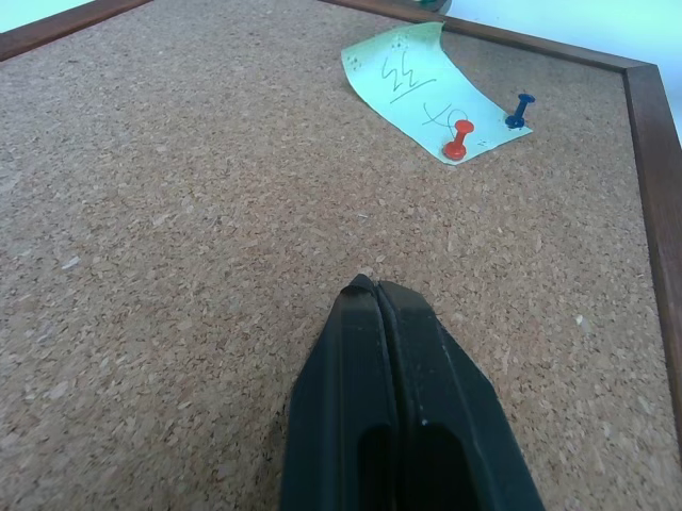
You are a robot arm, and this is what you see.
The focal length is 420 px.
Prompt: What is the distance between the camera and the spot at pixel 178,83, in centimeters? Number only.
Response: 17.3

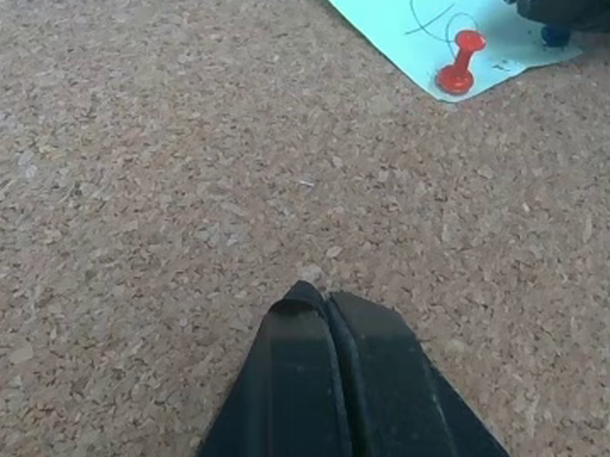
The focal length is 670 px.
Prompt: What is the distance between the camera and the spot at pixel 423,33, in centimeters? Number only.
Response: 17.5

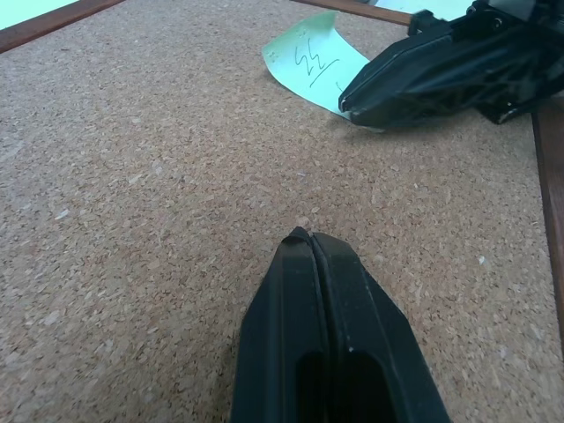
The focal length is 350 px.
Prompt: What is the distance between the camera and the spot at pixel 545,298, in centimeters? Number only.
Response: 10.2

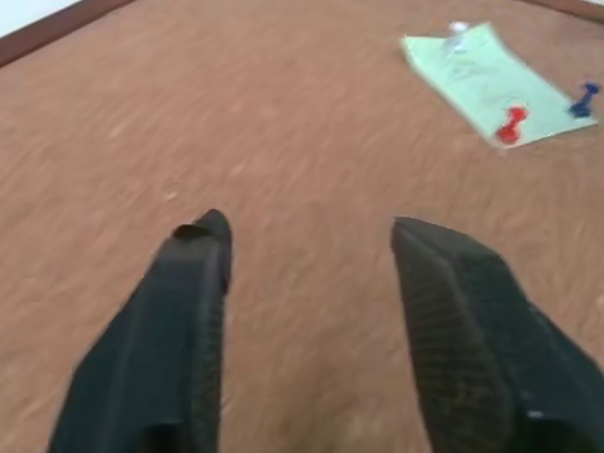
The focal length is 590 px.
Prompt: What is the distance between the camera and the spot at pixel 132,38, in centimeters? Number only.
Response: 25.8

